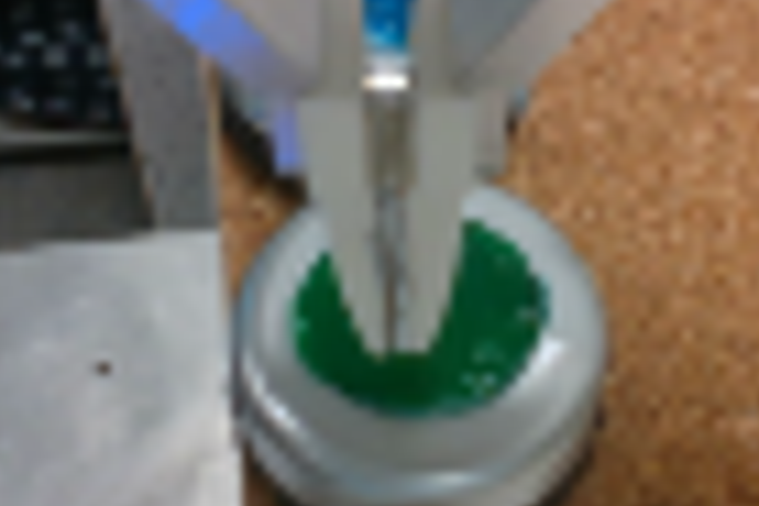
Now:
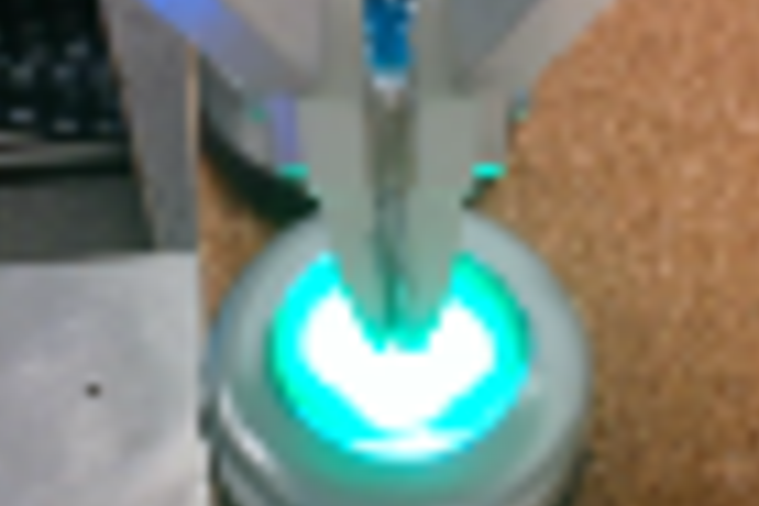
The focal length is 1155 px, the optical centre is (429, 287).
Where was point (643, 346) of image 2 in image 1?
[656, 310]
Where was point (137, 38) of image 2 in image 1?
[135, 19]
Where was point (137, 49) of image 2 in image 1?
[135, 30]
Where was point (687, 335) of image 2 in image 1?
[698, 299]
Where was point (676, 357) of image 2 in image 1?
[688, 320]
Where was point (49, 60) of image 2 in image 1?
[46, 43]
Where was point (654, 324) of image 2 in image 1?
[666, 289]
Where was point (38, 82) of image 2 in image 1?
[35, 65]
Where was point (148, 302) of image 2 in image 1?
[155, 282]
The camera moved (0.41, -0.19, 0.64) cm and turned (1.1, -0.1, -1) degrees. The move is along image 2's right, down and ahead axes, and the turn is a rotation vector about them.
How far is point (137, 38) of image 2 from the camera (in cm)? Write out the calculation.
Match in image 1: (135, 19)
Lens distortion: small
Corrected for the turn = (135, 19) rotated by (-1.1, 0.1, 1) degrees = (143, 37)
Parallax in x = 143 - 137 = 6 px, too small to triangulate
Depth by eye ≈ 126.8 cm
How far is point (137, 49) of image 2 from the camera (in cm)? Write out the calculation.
Match in image 1: (135, 30)
Lens distortion: small
Corrected for the turn = (135, 30) rotated by (-1.1, 0.1, 1) degrees = (143, 48)
Parallax in x = 143 - 137 = 6 px, too small to triangulate
Depth by eye ≈ 128.1 cm
